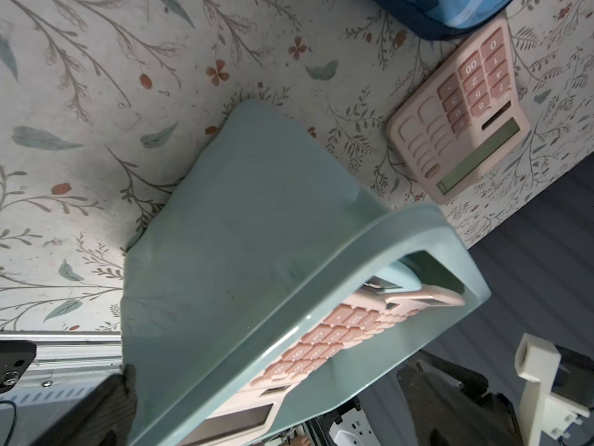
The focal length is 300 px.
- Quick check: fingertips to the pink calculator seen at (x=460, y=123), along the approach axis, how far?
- 236 mm
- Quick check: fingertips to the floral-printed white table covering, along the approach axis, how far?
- 98 mm
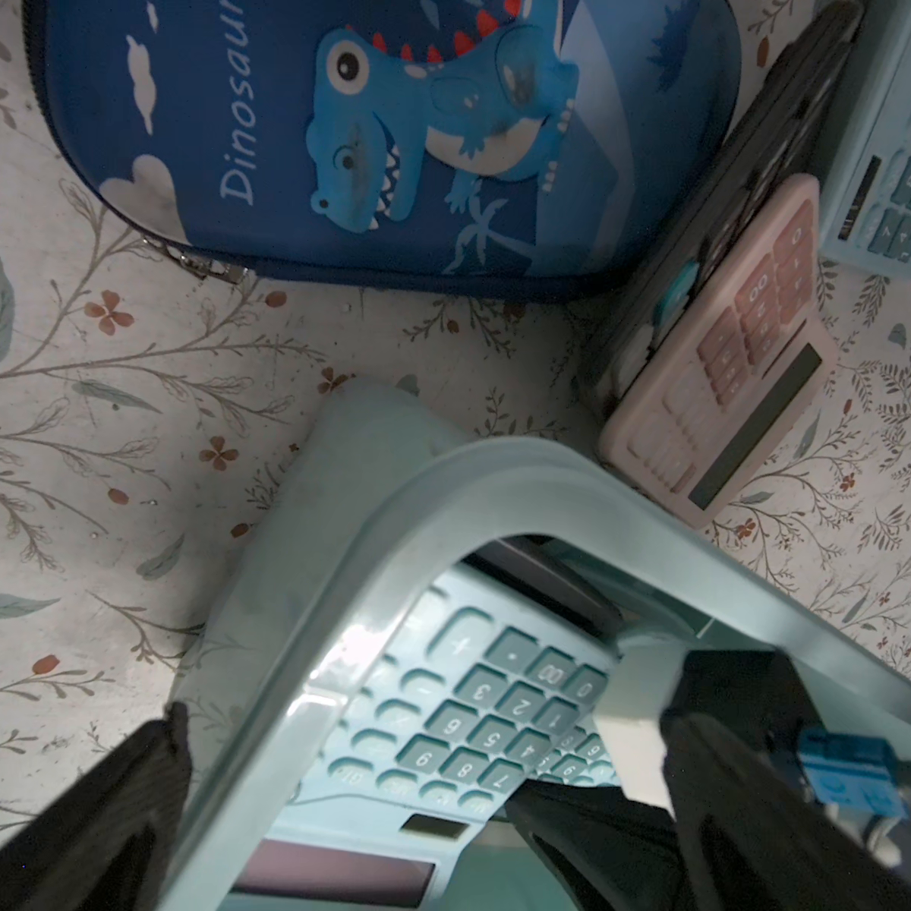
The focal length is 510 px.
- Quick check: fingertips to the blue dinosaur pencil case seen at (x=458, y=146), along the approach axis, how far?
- 122 mm
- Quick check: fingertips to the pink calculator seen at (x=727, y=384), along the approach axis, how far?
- 156 mm
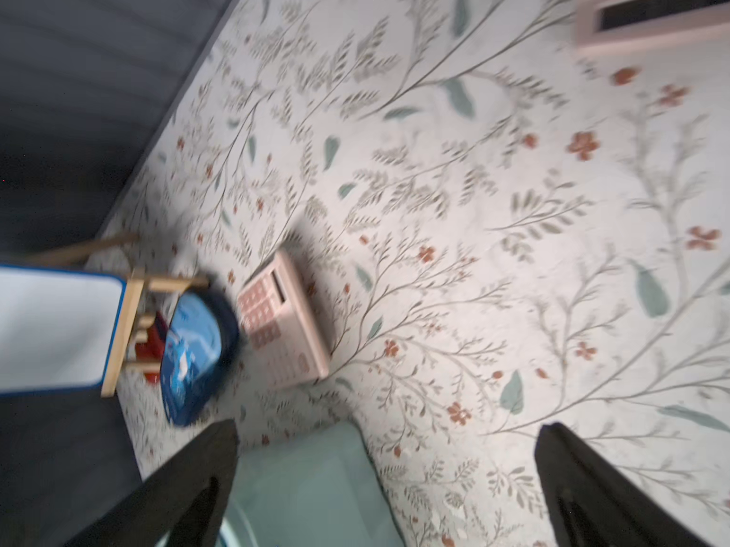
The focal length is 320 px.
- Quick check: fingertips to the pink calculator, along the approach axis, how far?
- 212 mm
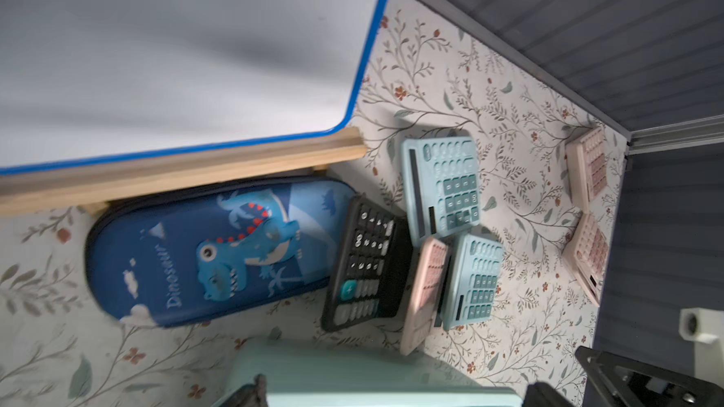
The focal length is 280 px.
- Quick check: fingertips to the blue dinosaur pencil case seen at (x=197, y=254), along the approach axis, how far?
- 135 mm
